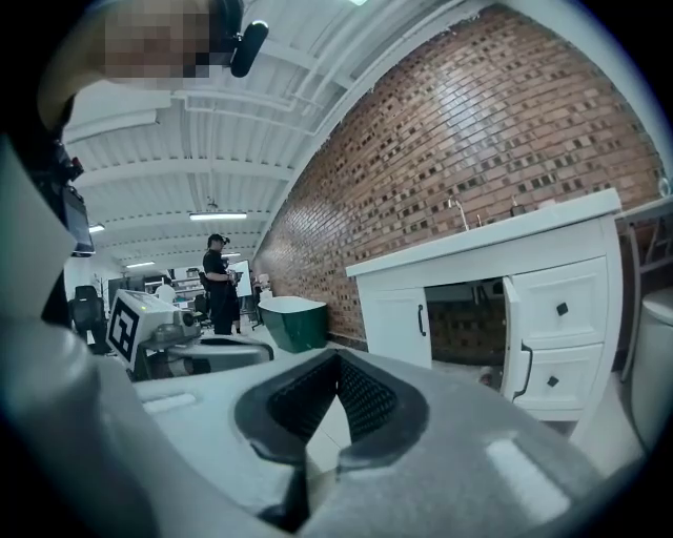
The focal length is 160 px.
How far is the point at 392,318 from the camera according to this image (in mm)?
654

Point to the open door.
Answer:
[514, 336]

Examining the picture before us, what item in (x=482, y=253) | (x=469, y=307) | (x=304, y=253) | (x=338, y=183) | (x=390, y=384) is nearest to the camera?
(x=390, y=384)

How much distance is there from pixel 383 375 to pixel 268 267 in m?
4.523

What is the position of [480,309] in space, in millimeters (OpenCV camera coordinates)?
(798, 232, 704)

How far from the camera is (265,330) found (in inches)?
117.52

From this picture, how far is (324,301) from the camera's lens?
198.7 centimetres

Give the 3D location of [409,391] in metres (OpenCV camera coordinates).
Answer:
(0.030, 0.052, 0.053)

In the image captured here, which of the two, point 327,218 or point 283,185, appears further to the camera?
point 283,185

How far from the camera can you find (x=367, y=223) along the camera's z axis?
131.5 centimetres

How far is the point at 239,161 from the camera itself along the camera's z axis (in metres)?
2.069

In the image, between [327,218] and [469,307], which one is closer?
[469,307]

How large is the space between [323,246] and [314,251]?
0.222m

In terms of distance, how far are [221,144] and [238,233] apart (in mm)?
3518

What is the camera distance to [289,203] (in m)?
2.630

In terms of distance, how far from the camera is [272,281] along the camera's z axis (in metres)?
3.920

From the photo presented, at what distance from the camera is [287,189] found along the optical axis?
8.755 ft

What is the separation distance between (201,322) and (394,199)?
20.544 ft
